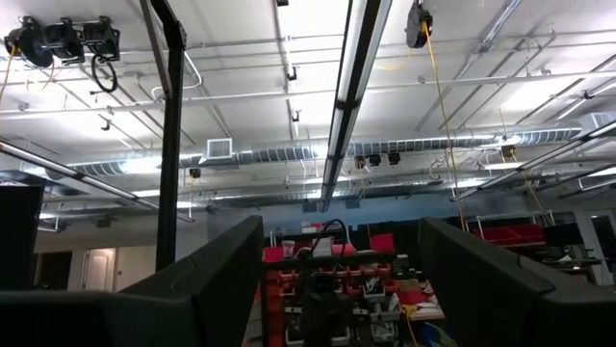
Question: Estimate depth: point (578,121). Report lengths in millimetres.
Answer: 4240 millimetres

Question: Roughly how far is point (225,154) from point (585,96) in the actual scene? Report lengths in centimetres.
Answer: 465.3 centimetres

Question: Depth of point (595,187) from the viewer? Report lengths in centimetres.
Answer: 527.1 centimetres

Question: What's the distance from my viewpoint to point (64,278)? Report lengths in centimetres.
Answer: 507.9 centimetres

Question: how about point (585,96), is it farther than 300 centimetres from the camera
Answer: Yes

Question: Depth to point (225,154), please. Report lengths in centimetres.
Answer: 428.9 centimetres

